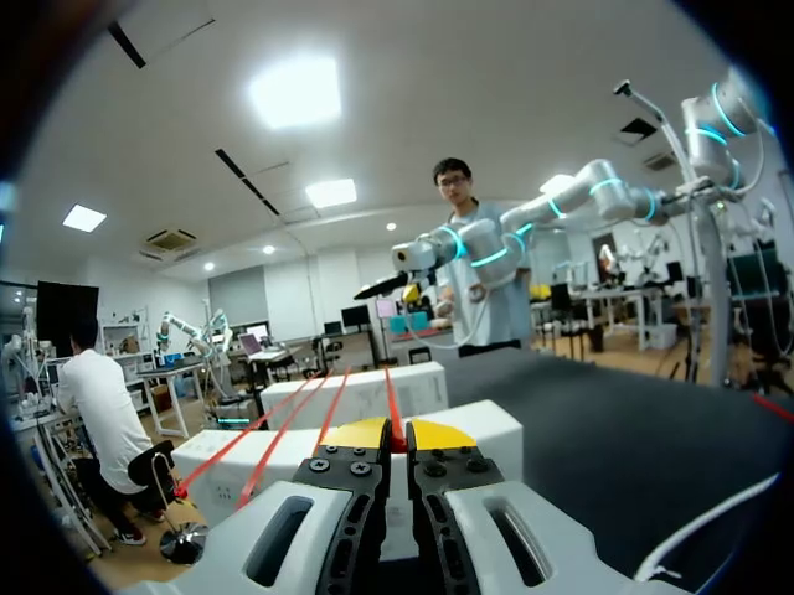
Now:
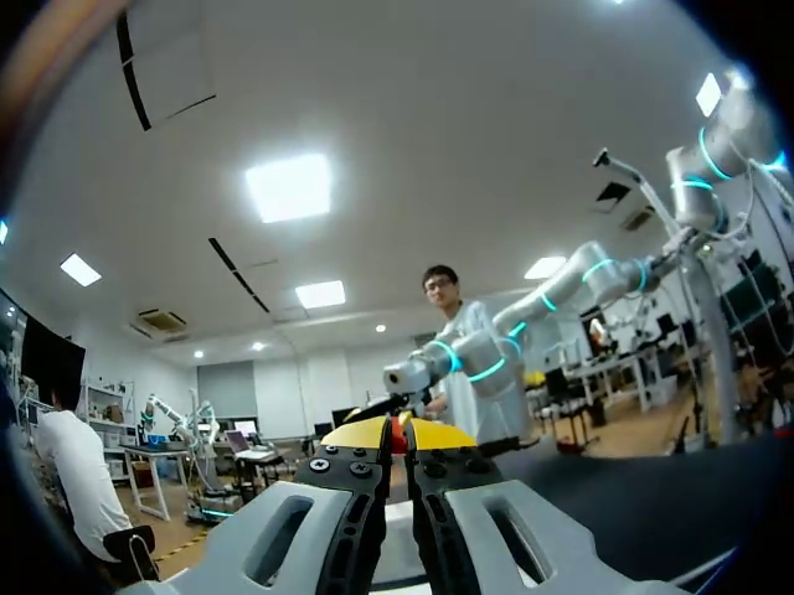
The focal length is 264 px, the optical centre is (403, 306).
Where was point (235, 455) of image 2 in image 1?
[248, 358]
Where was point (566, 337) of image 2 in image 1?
[575, 257]
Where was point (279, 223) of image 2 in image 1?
[287, 128]
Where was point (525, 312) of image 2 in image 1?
[532, 215]
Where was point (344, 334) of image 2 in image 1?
[354, 232]
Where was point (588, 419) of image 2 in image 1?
[587, 342]
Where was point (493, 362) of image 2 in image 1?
[495, 250]
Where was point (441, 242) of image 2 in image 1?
[455, 144]
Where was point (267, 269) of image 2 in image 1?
[276, 172]
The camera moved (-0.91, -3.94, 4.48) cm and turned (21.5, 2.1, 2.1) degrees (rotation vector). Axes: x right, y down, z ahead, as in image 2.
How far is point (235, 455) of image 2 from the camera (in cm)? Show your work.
In image 1: (248, 358)
Lens distortion: too large to triangulate
Depth by eye ≈ 169.0 cm
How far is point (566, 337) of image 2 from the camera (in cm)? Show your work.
In image 1: (575, 257)
Lens distortion: too large to triangulate
Depth by eye ≈ 528.3 cm
